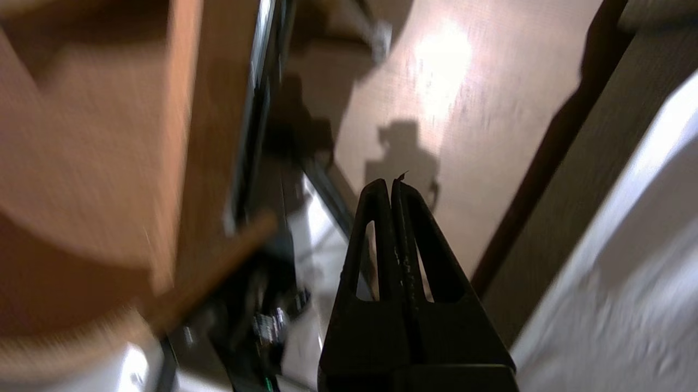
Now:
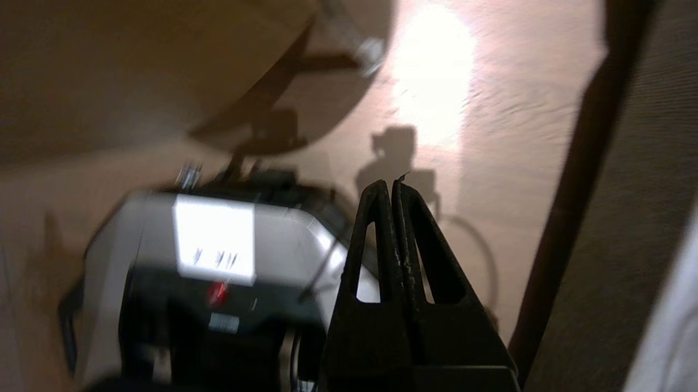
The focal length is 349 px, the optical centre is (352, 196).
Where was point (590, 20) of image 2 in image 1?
[573, 54]
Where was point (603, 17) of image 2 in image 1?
[585, 53]
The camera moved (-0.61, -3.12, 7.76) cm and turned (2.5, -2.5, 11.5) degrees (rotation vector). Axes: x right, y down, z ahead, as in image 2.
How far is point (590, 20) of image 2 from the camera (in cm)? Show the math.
In image 1: (573, 54)
Lens distortion: small
Corrected for the turn = (573, 54) rotated by (-2.5, 2.5, -11.5) degrees = (558, 25)
Shift in x = 558 - 590 = -32 px
Pixels from centre = 558 - 352 = 206 px
Depth = (focal length * move right - pixels from centre * move ahead) / shift = (349 * (-0.61) - 206 * 7.76) / (-32) = (-212.89 - 1598.56) / (-32) = -1811.45 / (-32) = 56.6 cm
